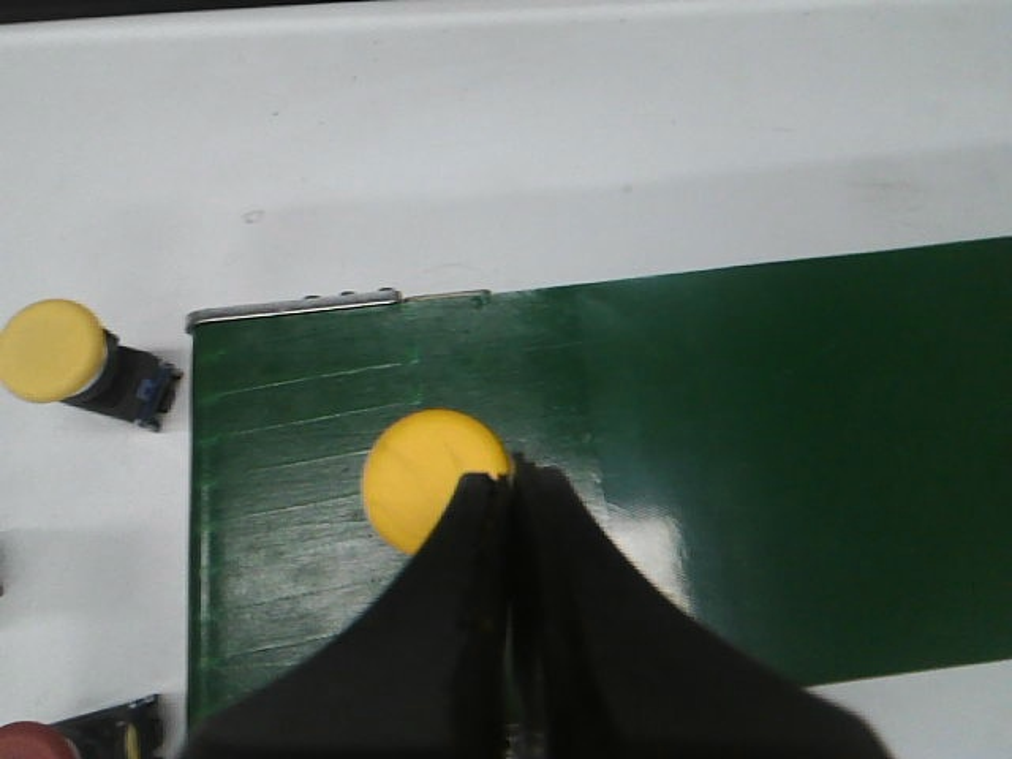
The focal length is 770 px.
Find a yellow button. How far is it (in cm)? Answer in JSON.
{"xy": [416, 462], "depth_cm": 19.5}
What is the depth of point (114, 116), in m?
0.390
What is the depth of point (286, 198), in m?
0.378
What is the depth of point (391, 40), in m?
0.405
